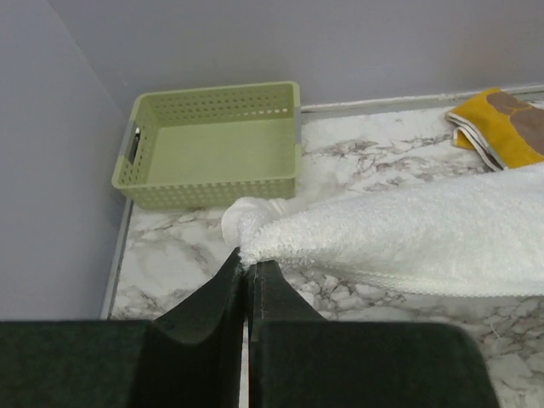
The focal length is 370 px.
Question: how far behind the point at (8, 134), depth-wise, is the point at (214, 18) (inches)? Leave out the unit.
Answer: 5.0

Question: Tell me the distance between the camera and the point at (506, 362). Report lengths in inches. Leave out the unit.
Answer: 17.8

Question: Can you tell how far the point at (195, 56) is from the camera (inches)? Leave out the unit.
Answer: 24.7

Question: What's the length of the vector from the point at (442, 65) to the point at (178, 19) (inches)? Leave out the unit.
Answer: 17.9

